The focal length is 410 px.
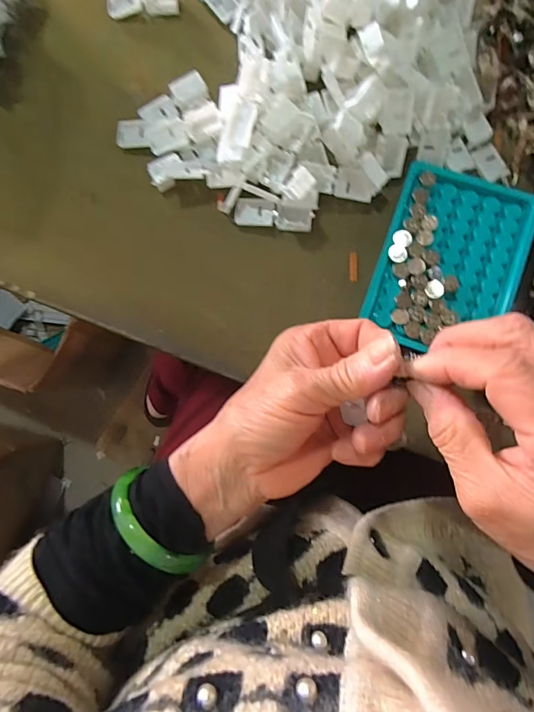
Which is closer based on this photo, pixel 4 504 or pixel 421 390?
pixel 421 390

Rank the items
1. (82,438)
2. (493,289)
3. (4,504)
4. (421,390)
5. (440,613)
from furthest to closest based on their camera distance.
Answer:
(82,438)
(4,504)
(493,289)
(440,613)
(421,390)

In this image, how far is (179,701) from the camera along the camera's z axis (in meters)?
0.169

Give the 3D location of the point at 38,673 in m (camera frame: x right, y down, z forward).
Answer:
(-0.123, 0.170, 0.222)

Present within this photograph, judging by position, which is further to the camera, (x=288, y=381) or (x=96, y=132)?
(x=96, y=132)

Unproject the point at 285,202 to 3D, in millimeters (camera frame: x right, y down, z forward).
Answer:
(13, -111, 295)

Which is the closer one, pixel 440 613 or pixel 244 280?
pixel 440 613

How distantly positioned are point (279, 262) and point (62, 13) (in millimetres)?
278

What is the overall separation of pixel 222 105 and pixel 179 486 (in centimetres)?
25.6

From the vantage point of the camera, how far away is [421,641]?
21.0 centimetres

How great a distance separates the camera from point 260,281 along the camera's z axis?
0.305 meters

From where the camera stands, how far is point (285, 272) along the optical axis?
30.5cm

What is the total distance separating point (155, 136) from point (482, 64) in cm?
24.3

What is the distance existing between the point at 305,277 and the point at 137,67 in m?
0.220

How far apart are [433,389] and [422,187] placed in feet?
0.570

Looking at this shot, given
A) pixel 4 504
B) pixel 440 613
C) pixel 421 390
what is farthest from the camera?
pixel 4 504

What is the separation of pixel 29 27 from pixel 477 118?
1.173ft

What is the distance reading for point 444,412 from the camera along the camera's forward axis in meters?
0.189

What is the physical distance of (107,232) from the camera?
1.023ft

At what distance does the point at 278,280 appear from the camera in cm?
30.4

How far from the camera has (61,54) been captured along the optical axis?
1.056 ft

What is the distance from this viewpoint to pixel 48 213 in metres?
0.312

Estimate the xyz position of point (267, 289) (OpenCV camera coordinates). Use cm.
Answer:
(0.0, -4.9, 30.4)
